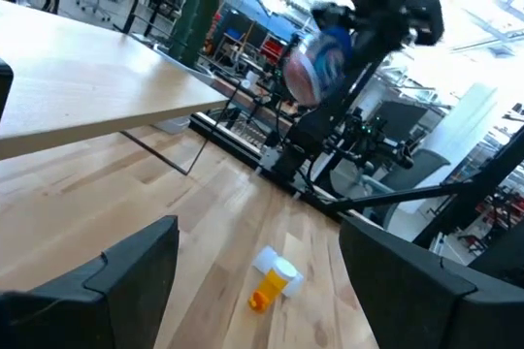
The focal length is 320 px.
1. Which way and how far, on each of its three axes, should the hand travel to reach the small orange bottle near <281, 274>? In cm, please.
right 3.4 cm, down 14.9 cm, forward 17.3 cm
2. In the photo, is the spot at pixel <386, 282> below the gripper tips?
yes
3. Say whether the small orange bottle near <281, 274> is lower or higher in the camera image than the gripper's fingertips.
lower
